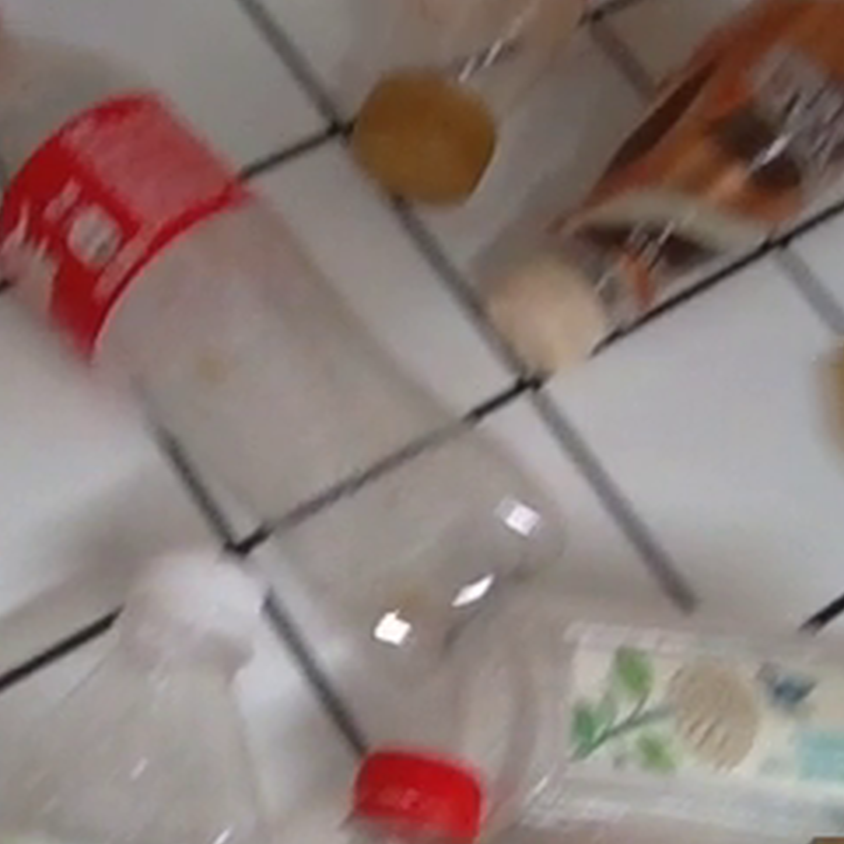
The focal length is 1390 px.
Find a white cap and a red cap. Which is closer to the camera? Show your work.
White cap: pixel (544, 309), depth ≈ 38.2 cm
Red cap: pixel (404, 789), depth ≈ 30.9 cm
Compare the depths: 30.9 < 38.2
Answer: red cap
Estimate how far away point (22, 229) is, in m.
0.355
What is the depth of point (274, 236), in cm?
35.7
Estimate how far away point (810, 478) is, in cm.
40.4
